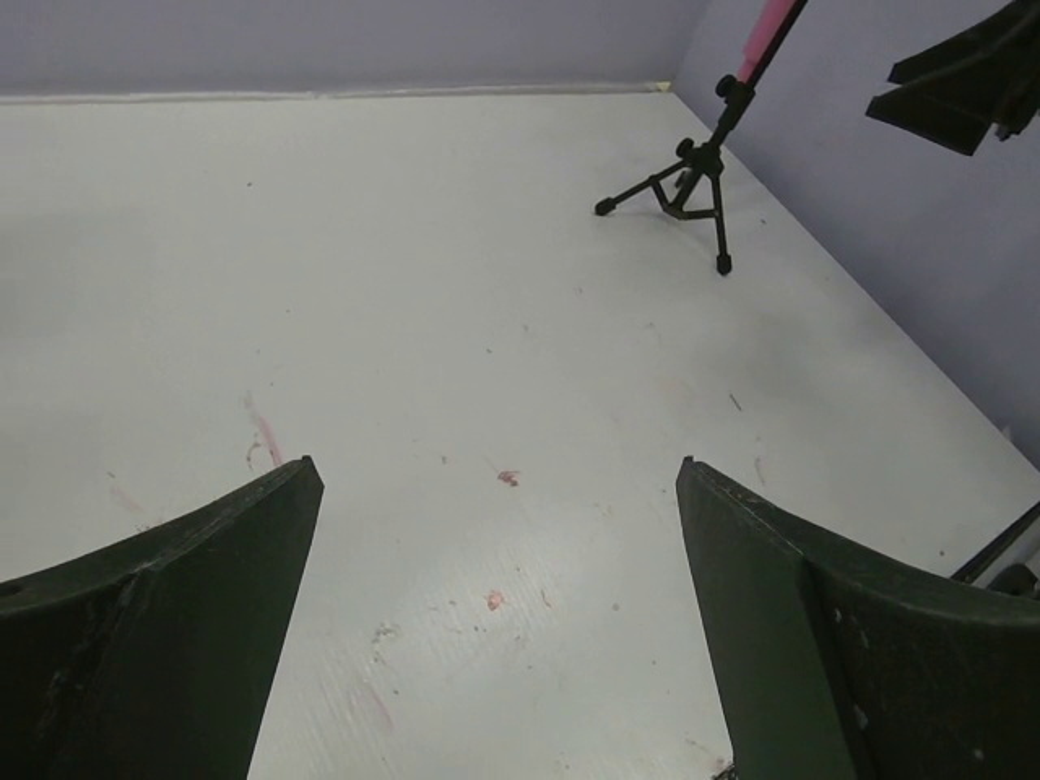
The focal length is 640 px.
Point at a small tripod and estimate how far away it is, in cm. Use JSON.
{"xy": [699, 161], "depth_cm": 66.4}
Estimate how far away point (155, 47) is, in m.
0.571
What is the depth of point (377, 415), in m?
0.468
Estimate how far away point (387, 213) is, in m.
0.598
